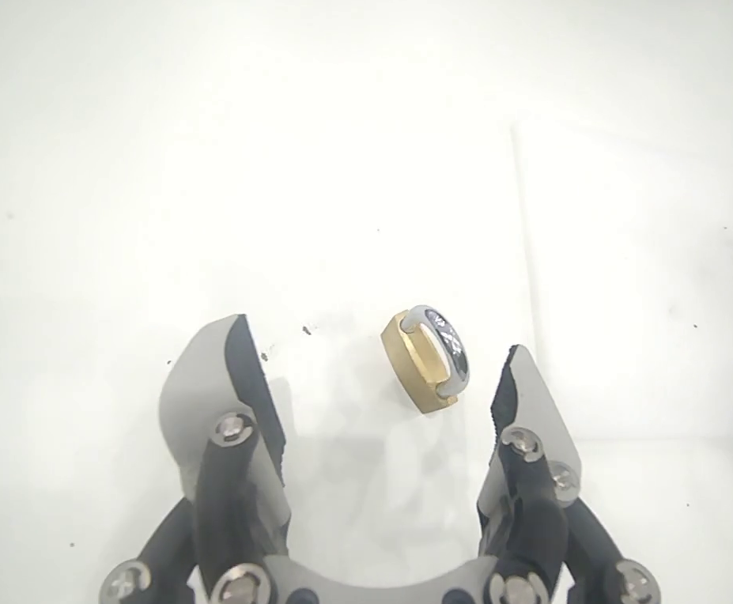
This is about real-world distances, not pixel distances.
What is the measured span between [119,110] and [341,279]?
154 mm

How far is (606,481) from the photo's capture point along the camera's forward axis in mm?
178

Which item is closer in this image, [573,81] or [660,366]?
[660,366]

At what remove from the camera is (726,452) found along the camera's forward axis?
0.192 m

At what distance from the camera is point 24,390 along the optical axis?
0.159 meters

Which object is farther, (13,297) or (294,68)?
(294,68)

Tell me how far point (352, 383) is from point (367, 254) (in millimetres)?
70

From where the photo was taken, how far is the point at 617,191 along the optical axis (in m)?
0.245

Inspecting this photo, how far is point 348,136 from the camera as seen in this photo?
23.1 centimetres

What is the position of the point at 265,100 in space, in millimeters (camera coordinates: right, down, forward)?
(-58, -116, 233)

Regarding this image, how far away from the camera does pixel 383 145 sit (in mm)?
233

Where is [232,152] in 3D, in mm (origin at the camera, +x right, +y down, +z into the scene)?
(-72, -81, 217)

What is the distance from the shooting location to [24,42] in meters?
0.226

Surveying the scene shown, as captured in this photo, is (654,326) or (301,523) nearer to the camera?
(301,523)

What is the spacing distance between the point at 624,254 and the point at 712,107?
0.191m

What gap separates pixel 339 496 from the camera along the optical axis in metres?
0.161

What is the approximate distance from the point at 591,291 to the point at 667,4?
1.104 ft

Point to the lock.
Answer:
[423,364]
